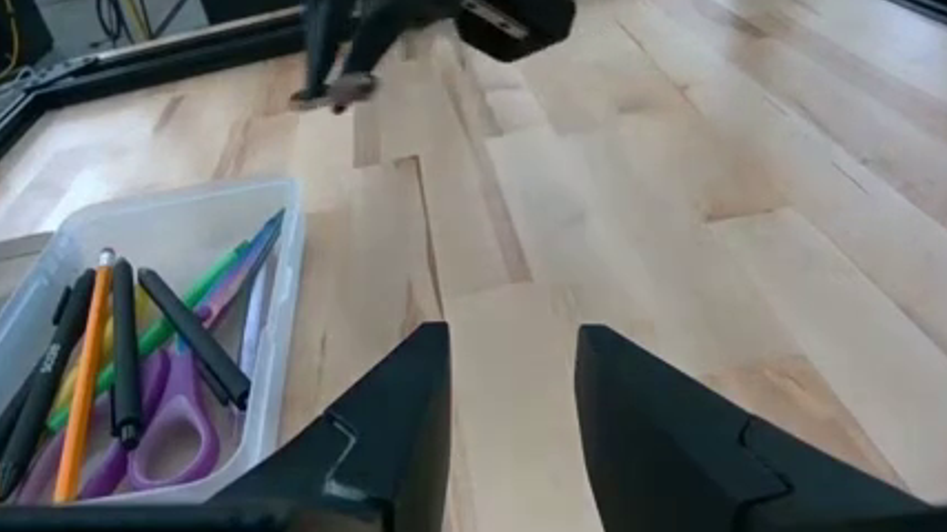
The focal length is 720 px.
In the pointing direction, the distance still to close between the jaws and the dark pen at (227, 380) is 6.2 inches.
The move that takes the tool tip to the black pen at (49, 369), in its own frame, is 7.4 inches to the left, 4.4 inches down and 7.1 inches forward.
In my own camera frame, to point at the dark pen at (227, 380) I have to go down.
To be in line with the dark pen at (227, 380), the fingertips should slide 4.0 inches to the left.
